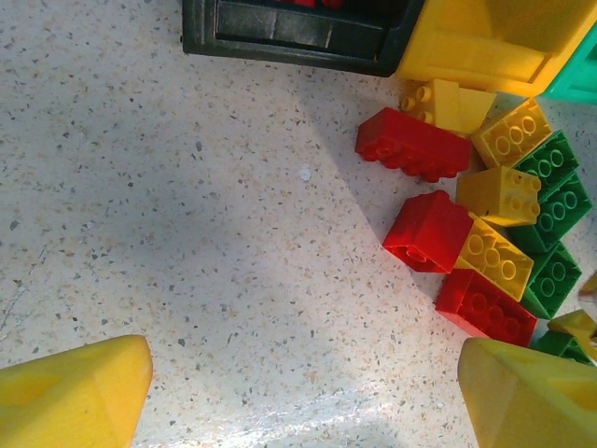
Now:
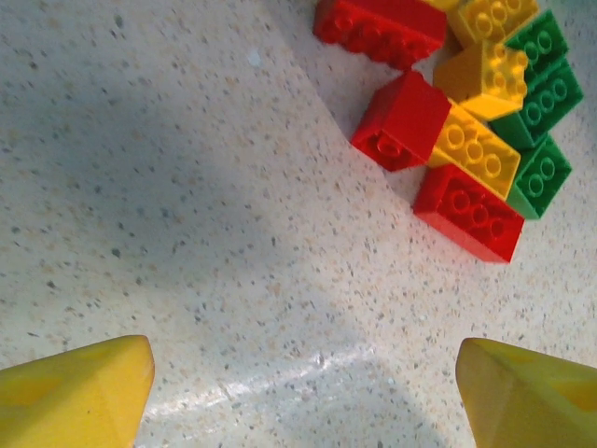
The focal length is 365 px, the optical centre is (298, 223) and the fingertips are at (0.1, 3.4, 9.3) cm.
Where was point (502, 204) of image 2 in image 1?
[516, 306]
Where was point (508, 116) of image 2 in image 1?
[523, 226]
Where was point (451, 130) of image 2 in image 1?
[471, 238]
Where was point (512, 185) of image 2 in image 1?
[526, 287]
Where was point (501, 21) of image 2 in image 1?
[518, 142]
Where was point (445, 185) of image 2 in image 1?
[465, 288]
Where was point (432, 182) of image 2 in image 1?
[453, 283]
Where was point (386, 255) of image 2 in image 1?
[410, 346]
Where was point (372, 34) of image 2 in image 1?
[406, 159]
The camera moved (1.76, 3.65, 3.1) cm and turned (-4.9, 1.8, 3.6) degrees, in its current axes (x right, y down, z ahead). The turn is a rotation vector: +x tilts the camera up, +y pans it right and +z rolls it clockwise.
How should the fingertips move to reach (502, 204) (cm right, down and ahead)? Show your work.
Same point in image 1: (516, 306)
Lens distortion: small
Without the rotation = (516, 306) rotated by (4.9, -1.8, -3.6) degrees = (501, 260)
Shift in y = 260 − 204 = 56 px
Pixels from centre = 260 − 223 = 37 px
Depth = (focal length × move down − pixels from centre × move ahead) / shift = (365 × 3.65 − 37 × 3.1) / 56 = (1332.25 − 114.7) / 56 = 1217.55 / 56 = 21.7 cm
Right of the camera = (x − centre x) × depth / focal length = (502 − 298) × 21.7 / 365 = 12.1 cm
Down from the camera = (y − centre y) × depth / focal length = (204 − 223) × 21.7 / 365 = -1.1 cm
From the fingertips = (right, down, depth) − fingertips = (12.1, -1.1, 21.7) − (0.1, 3.4, 9.3) = (12.0, -4.5, 12.4) cm
Between the fingers? no
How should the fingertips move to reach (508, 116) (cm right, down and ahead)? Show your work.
Same point in image 1: (523, 226)
Lens distortion: small
Without the rotation = (523, 226) rotated by (4.9, -1.8, -3.6) degrees = (507, 181)
Shift in y = 181 − 116 = 65 px
Pixels from centre = 181 − 223 = -42 px
Depth = (focal length × move down − pixels from centre × move ahead) / shift = (365 × 3.65 − (-42) × 3.1) / 65 = (1332.25 − (-130.2)) / 65 = 1462.45 / 65 = 22.5 cm
Right of the camera ≈ 13.2 cm
Down from the camera ≈ -6.7 cm
From the fingertips = (right, down, depth) − fingertips = (13.2, -6.7, 22.5) − (0.1, 3.4, 9.3) = (13.1, -10.1, 13.2) cm
Between the fingers? no
